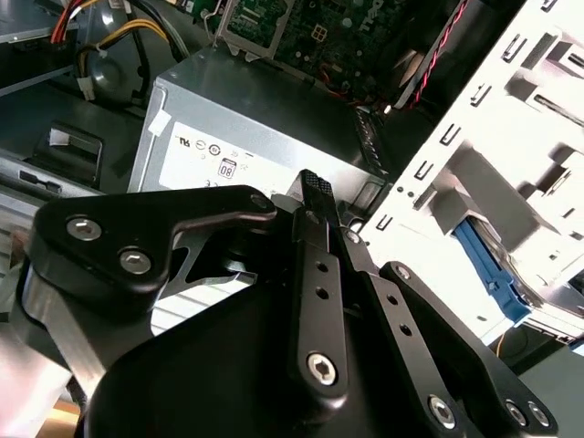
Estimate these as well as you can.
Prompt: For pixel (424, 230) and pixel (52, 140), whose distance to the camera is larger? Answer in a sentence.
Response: As for pixel (424, 230) and pixel (52, 140), the farther away is pixel (424, 230).

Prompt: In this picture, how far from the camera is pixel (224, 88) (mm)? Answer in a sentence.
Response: The camera's distance to pixel (224, 88) comes out to 215 millimetres.

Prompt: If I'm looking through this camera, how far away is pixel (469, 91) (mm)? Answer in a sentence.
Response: The camera is separated from pixel (469, 91) by 168 millimetres.

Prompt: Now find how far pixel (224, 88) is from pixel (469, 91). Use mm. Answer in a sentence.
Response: As the crow flies, pixel (469, 91) to pixel (224, 88) is 133 millimetres.

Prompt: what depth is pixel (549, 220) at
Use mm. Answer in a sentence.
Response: The distance from the camera to pixel (549, 220) is 402 millimetres.

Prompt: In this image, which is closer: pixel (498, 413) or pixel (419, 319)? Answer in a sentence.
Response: Between pixel (498, 413) and pixel (419, 319), the lens is nearest to pixel (498, 413).

